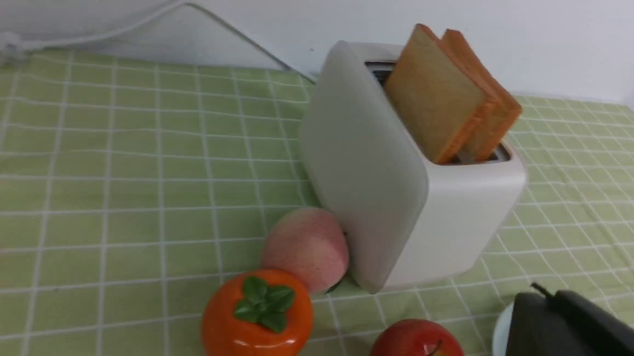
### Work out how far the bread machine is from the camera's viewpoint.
Somewhere near 38.3 centimeters.

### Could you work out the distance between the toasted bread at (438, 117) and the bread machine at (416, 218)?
Just about 8.6 centimeters.

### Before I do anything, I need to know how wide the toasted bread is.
About 6.9 centimeters.

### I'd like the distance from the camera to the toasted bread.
About 40.2 centimeters from the camera.

